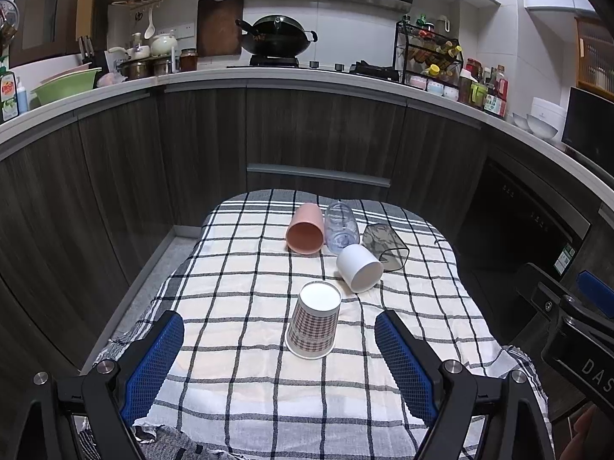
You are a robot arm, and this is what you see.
Prompt: Check whether the checked paper cup near column 314, row 324 measures more than 8 cm from side to side.
Response: no

Prompt: In terms of distance to the camera, which is greater: the white cup near column 360, row 268 or the checked paper cup near column 314, row 324?
Response: the white cup

Prompt: which one closer to camera, the pink cup near column 304, row 234 or the black-and-white checked cloth?
Response: the black-and-white checked cloth

